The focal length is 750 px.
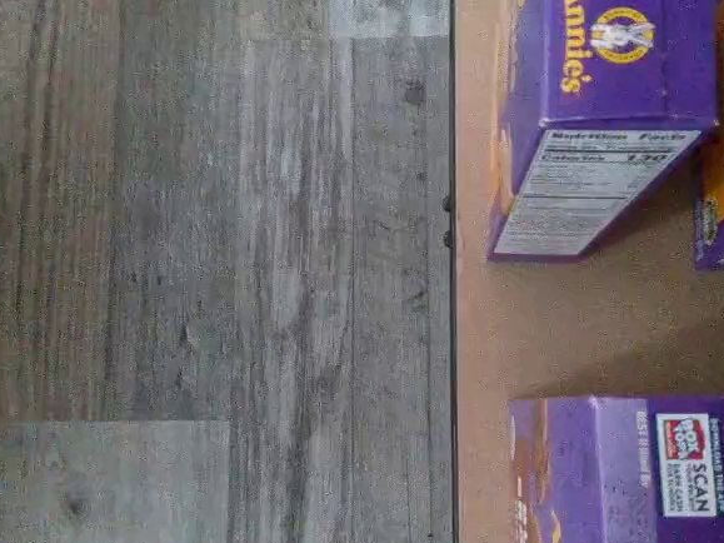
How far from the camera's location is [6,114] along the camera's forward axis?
51.4 centimetres

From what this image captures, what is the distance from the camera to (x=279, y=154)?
494 millimetres

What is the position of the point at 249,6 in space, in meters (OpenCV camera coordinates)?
(-0.075, -0.176, 0.513)

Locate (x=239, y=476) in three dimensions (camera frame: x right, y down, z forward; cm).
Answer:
(-7.5, 12.5, 46.0)

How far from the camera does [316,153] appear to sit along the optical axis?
0.492 m

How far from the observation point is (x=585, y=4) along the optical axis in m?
0.209

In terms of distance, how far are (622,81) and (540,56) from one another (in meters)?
0.023

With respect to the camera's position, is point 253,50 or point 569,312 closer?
point 569,312

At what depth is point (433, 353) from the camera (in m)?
0.464

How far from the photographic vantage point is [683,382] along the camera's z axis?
15.02 inches

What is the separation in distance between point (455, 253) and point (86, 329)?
0.243 metres

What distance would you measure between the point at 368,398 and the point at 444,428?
1.97 inches

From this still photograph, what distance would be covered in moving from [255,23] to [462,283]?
0.238 m

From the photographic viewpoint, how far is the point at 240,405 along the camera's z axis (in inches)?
18.40

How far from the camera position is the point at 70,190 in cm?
50.1

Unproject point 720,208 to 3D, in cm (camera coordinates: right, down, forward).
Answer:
(16.9, -3.0, 35.4)

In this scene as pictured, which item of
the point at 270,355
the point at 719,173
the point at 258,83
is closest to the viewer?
the point at 719,173

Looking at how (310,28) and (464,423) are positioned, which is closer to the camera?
(464,423)

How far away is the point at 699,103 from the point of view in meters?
0.201

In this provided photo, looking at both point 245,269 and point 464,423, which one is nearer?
point 464,423

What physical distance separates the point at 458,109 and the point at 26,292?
29.6 centimetres

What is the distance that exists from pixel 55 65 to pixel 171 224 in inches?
5.41

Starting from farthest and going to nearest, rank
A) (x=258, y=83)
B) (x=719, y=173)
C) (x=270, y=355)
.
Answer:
(x=258, y=83), (x=270, y=355), (x=719, y=173)
